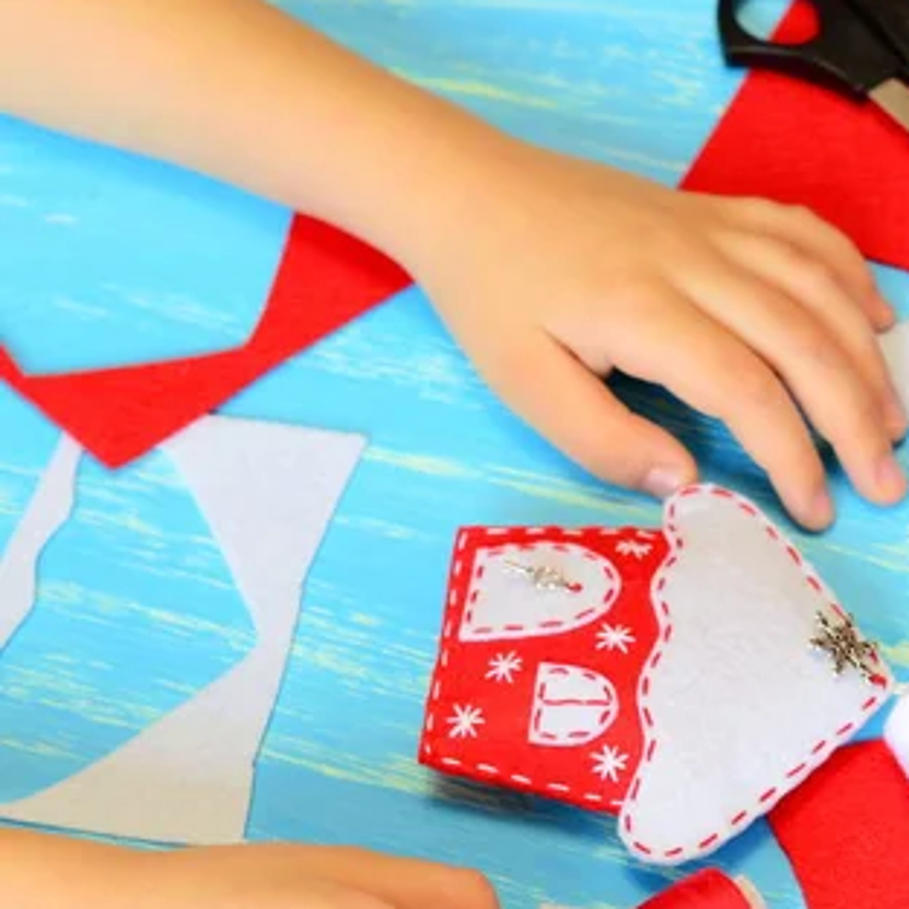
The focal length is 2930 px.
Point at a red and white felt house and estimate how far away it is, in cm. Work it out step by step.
Location: (646, 672)
Edge pixels: (437, 666), (890, 678)
Apparent size = sqrt((890 - 437)**2 + (678 - 666)**2) = 453 px
Physical size ~ 10.3 cm
Distance = focal length * physical size / apparent size = 2930 * 10.3 / 453 = 66.6 cm
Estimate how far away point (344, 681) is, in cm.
69.3
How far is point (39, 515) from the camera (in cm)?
72.3
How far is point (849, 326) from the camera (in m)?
0.732
